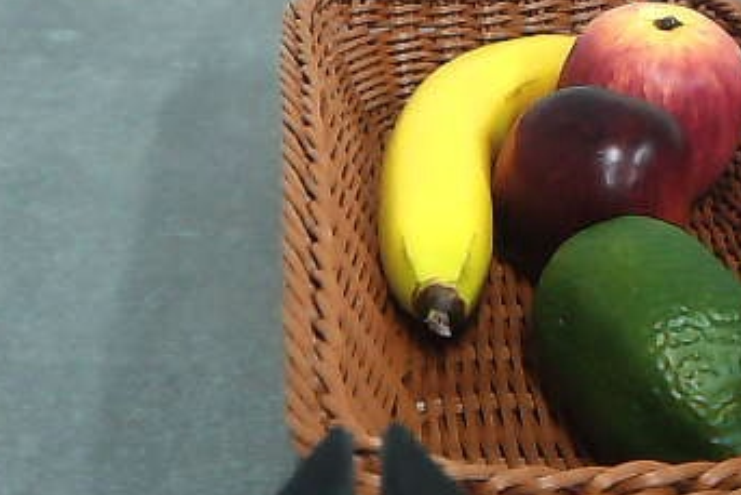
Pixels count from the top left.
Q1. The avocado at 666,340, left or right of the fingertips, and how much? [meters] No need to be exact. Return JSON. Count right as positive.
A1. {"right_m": 0.07}

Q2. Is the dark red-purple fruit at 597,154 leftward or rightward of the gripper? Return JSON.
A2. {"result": "right"}

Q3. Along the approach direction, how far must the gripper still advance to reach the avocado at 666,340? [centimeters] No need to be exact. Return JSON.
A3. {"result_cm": 10}

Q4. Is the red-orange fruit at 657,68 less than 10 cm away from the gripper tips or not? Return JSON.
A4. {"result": false}

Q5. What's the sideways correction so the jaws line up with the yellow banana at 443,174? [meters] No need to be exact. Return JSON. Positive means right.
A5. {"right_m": 0.02}

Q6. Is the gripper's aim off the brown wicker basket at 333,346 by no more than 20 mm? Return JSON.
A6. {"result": false}

